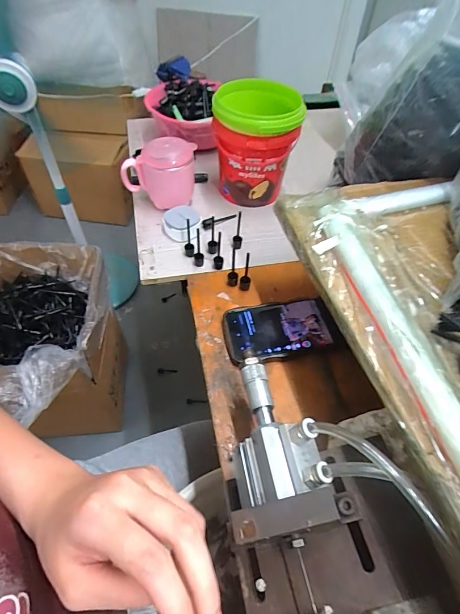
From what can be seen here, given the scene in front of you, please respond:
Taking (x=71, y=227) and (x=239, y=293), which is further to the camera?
(x=71, y=227)

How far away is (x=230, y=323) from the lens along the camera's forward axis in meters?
0.438

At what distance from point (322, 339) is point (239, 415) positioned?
13.7 centimetres

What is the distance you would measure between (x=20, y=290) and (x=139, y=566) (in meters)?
0.899

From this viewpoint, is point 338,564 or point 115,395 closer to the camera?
point 338,564

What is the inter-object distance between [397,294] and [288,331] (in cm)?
15.4

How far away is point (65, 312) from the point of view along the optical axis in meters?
0.905

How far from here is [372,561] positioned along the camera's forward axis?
0.263 metres

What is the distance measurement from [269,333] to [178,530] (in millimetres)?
271

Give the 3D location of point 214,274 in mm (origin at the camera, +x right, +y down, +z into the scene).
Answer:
(-22, -46, 502)

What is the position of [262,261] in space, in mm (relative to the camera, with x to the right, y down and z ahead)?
(50, -70, 539)

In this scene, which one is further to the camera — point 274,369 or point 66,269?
point 66,269

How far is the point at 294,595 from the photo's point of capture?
264 mm

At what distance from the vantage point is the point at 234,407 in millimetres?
383

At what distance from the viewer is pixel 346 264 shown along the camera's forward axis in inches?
12.62

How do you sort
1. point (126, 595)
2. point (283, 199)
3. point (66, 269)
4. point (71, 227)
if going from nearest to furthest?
point (126, 595), point (283, 199), point (66, 269), point (71, 227)

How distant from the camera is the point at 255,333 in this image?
16.93 inches

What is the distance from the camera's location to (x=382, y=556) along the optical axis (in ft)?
0.864

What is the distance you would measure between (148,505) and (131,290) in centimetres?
123.9

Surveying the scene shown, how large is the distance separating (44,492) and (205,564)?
0.122 meters

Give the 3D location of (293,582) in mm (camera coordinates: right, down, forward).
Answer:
(48, 208, 268)

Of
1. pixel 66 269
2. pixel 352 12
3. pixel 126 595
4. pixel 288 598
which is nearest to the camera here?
pixel 126 595

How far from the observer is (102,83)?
1.393 m
